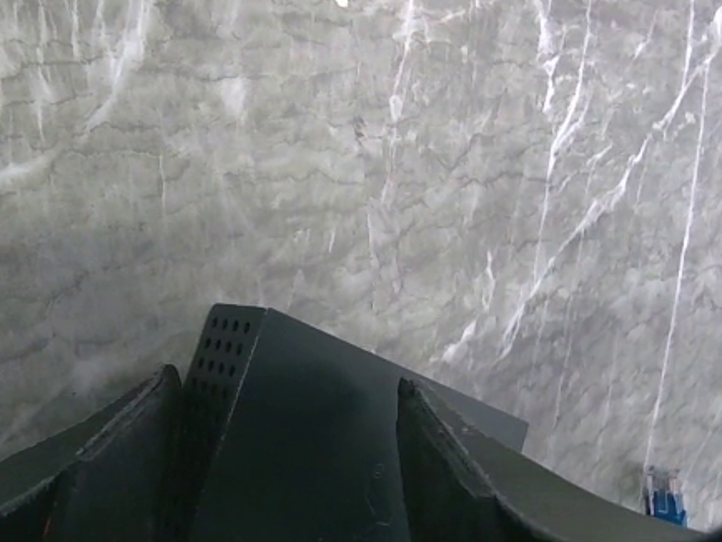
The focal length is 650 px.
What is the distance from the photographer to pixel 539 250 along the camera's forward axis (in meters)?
0.240

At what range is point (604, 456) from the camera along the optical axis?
0.880 ft

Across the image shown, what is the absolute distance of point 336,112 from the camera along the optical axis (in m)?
0.182

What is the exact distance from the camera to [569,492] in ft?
0.272

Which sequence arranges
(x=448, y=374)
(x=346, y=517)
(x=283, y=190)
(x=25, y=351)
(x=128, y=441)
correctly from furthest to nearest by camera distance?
(x=448, y=374), (x=283, y=190), (x=346, y=517), (x=25, y=351), (x=128, y=441)

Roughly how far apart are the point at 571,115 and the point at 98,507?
0.220m

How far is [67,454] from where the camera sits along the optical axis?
3.51 inches

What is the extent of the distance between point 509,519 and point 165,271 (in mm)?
105

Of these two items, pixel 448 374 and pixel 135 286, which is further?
pixel 448 374

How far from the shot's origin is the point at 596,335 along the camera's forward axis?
263mm

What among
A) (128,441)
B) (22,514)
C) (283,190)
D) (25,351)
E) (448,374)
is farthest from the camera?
(448,374)

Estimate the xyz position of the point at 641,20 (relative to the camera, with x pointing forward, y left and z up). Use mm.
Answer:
(284, -116, 103)

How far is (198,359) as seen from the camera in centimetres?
14.9

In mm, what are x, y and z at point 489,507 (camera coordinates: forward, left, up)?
(75, -15, -28)

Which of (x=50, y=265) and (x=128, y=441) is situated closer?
(x=128, y=441)

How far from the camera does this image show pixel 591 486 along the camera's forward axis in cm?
26.2

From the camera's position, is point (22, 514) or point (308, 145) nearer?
point (22, 514)

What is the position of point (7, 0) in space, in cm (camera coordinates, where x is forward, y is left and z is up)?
(12.9, 7.1, 5.4)

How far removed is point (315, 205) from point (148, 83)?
53mm

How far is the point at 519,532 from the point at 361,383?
0.092 m

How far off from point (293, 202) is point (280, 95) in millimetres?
27

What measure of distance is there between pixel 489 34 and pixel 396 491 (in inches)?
5.92

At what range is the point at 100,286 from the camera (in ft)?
0.458
